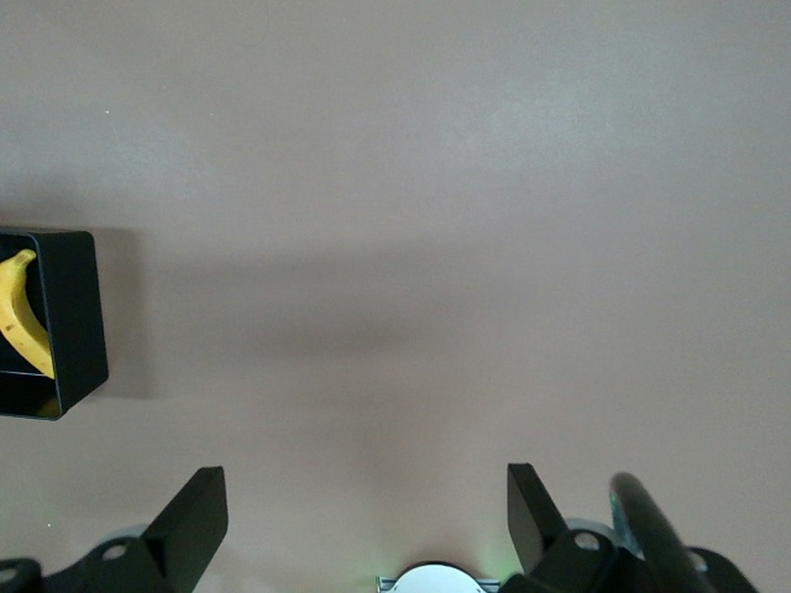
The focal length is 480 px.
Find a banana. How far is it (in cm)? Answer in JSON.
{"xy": [20, 326], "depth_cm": 64.5}
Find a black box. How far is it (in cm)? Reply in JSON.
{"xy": [62, 287], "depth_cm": 59.0}
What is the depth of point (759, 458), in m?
0.622
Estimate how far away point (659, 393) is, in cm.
61.6
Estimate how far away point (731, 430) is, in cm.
61.7
